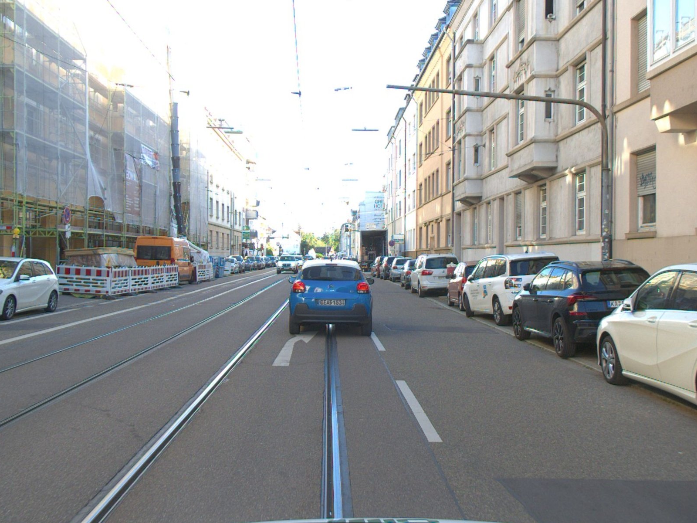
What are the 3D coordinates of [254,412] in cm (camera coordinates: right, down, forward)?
(-94, 143, 700)

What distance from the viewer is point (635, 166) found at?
1819 centimetres

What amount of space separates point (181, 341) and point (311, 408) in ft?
20.2

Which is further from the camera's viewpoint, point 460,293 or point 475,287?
point 460,293

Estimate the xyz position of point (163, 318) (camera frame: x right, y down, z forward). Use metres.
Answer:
(-4.77, 1.39, 18.07)

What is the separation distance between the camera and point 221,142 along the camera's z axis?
7965 cm

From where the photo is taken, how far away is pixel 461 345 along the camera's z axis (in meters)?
13.1

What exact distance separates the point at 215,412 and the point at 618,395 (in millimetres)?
4819

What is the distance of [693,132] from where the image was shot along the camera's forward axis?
15.1 meters

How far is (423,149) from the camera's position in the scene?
5683cm

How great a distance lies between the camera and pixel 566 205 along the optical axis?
23092 mm

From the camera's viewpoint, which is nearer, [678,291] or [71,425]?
[71,425]

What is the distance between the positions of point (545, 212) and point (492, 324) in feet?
32.9

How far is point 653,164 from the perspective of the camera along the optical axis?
17395 millimetres

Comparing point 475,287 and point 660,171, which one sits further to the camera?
point 475,287

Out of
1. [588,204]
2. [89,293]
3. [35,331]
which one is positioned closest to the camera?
[35,331]

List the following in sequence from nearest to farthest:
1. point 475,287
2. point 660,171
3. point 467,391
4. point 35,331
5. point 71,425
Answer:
point 71,425, point 467,391, point 35,331, point 660,171, point 475,287

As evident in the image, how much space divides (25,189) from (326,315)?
1519 centimetres

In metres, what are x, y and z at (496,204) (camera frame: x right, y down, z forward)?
(6.84, -2.51, 32.47)

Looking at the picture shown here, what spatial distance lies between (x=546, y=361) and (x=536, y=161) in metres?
13.9

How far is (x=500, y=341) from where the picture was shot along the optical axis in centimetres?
1409

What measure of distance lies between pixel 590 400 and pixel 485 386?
1291 mm

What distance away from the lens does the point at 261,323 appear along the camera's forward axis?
16727 mm
